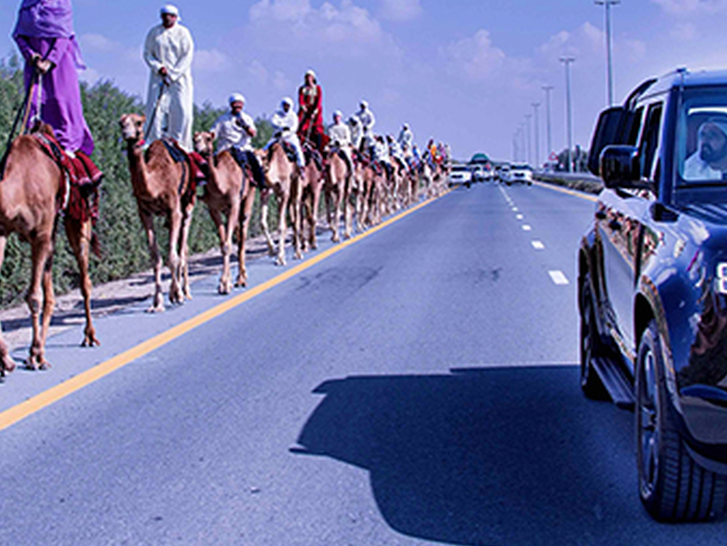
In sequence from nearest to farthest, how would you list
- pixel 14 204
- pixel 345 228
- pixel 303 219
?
pixel 14 204 < pixel 303 219 < pixel 345 228

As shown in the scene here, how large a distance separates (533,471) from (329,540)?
1.53 m

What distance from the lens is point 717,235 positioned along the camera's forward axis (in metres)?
4.97

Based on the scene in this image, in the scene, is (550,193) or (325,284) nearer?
(325,284)

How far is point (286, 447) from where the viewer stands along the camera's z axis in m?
6.80

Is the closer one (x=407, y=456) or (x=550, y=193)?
(x=407, y=456)

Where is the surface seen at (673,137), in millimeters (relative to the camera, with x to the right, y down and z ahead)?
(1562, -692, 6347)

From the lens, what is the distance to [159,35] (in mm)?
14943

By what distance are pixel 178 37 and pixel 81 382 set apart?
705cm

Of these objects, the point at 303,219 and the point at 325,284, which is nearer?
the point at 325,284

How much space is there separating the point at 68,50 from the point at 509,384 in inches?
208

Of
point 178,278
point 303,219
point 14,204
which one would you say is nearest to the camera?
point 14,204

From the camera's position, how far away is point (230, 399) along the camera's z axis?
8.20m

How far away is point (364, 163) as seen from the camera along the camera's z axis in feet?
106

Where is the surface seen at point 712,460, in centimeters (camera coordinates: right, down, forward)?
(132, 71, 486)

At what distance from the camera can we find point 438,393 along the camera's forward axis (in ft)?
27.5

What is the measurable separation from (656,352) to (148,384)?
4.53 m

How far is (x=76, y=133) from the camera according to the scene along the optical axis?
1126cm

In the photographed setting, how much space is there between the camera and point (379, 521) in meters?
5.43

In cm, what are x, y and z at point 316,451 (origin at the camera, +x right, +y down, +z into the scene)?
(-26, 98, 671)

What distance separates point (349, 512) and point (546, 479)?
112 cm

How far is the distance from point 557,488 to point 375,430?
4.95 feet

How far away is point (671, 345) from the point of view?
5.00 metres
